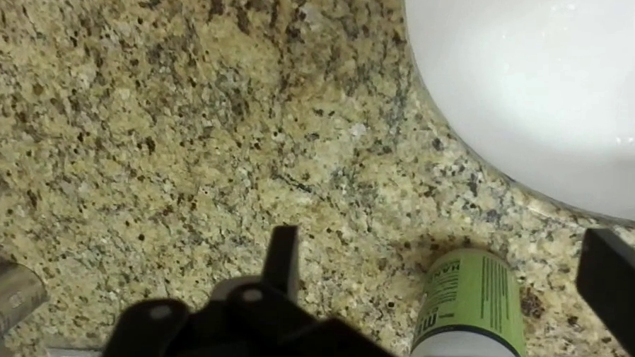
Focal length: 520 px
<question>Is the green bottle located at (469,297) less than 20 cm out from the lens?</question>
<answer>No.</answer>
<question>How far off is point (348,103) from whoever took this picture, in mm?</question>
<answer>365 mm.</answer>
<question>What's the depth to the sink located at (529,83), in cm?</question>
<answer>44.0 cm.</answer>
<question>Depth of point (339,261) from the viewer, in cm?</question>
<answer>41.7 cm.</answer>
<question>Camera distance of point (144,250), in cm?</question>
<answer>47.8 cm.</answer>
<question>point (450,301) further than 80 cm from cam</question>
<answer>No.</answer>
